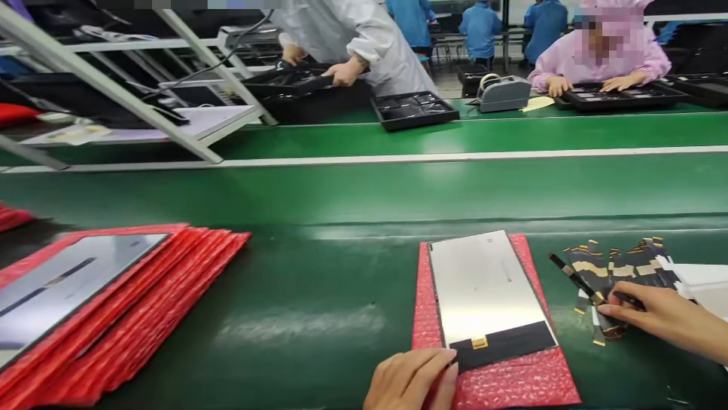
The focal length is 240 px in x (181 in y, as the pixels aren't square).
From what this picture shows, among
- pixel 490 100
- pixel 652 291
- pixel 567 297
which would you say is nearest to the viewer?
pixel 652 291

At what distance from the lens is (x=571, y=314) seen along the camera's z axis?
0.825 ft

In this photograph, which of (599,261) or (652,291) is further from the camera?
(599,261)

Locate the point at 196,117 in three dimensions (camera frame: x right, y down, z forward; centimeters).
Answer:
(-45.3, -35.6, 103.2)

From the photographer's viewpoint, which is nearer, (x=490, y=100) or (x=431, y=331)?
(x=431, y=331)

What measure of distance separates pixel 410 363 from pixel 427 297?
11.2cm

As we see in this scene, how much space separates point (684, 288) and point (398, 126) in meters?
0.954

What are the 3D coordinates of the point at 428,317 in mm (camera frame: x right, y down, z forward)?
(84, 214, 339)

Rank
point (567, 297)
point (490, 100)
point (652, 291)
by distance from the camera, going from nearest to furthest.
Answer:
point (652, 291) < point (567, 297) < point (490, 100)

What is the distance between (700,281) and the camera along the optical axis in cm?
17.5

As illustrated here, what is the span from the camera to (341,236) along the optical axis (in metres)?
0.552

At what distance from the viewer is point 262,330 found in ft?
1.518

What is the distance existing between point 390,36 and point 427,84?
372 mm

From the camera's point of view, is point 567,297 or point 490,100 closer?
point 567,297

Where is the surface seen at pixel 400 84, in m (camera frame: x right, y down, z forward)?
(0.160, -0.781, 1.200)

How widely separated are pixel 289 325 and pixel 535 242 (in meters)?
0.419

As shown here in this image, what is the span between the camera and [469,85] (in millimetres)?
1391

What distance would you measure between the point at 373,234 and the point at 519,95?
863mm

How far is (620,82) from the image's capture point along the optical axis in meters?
0.574

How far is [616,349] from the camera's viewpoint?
19.6cm

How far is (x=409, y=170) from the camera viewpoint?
2.767 feet

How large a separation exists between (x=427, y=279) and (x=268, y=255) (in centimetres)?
33.6

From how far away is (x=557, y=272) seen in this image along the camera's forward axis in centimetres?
29.0
